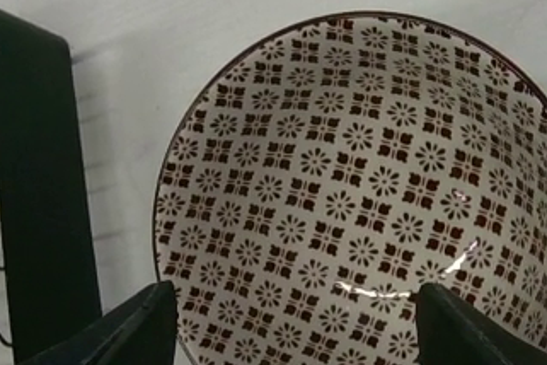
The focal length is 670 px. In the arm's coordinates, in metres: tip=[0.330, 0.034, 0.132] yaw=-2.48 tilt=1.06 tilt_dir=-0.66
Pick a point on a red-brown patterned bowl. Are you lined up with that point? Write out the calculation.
Red-brown patterned bowl: pixel (368, 156)
Spot straight below the gripper: (385, 302)
Error right in the image ≈ 0.000 m
Error up in the image ≈ 0.043 m
Image right, in the arm's axes = (cos(yaw), sin(yaw)) = (cos(-2.48), sin(-2.48)) = (-0.789, -0.614)
Image up, in the arm's axes = (-sin(yaw), cos(yaw)) = (0.614, -0.789)
Move = error right · image right + error up · image up = 0.000 · (-0.789, -0.614) + 0.043 · (0.614, -0.789) = (0.026, -0.034) m
New position = tip + move = (0.330, 0.034) + (0.026, -0.034) = (0.356, 0.000) m
Distance to move = √(0.026² + (-0.034)²) = 0.043 m
Lined up (within 0.02 m)? 0.043 ≥ 0.02, so no
